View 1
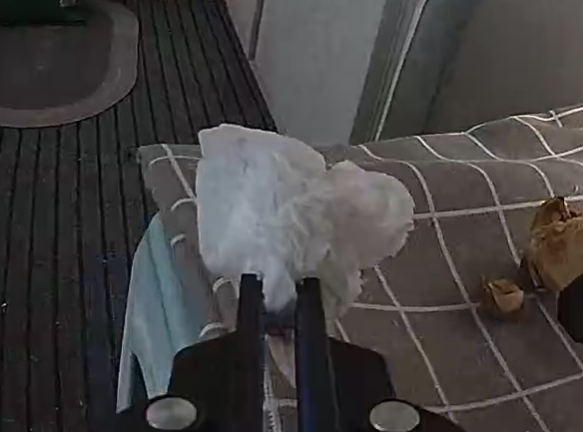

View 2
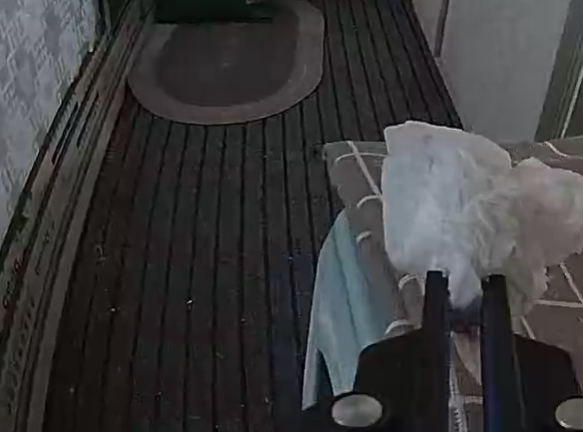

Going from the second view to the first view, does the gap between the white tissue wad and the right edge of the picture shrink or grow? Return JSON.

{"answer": "grow"}

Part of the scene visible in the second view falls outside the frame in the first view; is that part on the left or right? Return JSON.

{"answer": "left"}

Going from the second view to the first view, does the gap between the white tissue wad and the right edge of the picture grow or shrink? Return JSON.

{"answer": "grow"}

